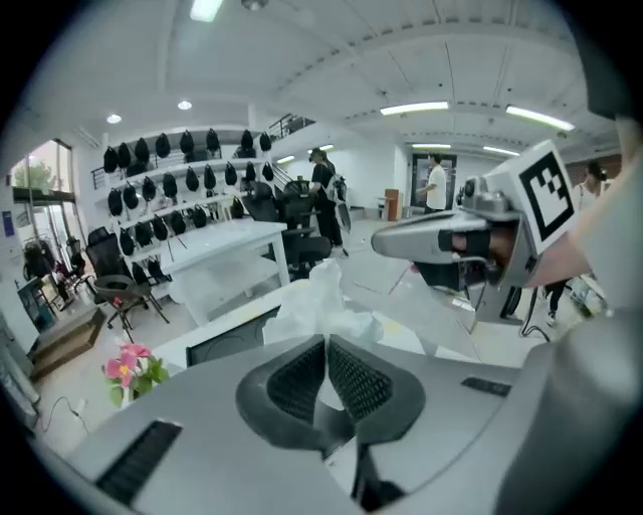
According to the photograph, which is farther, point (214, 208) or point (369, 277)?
point (214, 208)

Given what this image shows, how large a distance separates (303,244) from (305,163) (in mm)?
4880

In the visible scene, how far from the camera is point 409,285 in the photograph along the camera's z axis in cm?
164.7

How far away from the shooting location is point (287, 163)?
534.8cm

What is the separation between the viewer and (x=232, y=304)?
55.91 inches

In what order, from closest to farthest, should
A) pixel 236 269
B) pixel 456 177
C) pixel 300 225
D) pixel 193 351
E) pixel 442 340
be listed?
pixel 193 351, pixel 236 269, pixel 442 340, pixel 300 225, pixel 456 177

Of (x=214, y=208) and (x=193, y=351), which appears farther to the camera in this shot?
(x=214, y=208)

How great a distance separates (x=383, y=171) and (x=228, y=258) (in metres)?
5.031

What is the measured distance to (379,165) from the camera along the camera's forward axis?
13.622 ft

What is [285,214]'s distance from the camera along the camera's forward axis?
5.126 ft

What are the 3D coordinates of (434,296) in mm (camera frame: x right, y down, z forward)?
(1222, 403, 1442)

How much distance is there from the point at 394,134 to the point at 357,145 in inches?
48.07

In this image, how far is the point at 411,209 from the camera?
4977mm

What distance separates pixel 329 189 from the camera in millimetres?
2184

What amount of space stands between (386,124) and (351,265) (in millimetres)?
4151

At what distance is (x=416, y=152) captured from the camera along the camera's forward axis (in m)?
4.536

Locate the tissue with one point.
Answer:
(324, 300)

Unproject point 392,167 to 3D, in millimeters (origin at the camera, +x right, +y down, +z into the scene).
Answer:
(2079, -2808, 3979)
